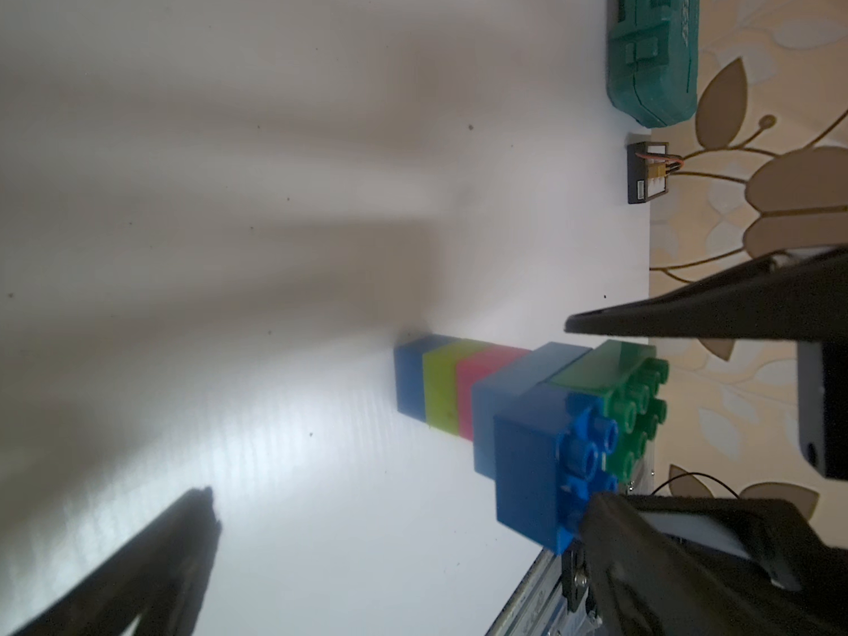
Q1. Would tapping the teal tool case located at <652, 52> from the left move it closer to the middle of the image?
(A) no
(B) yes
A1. A

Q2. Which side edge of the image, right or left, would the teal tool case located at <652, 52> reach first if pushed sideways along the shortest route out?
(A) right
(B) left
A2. A

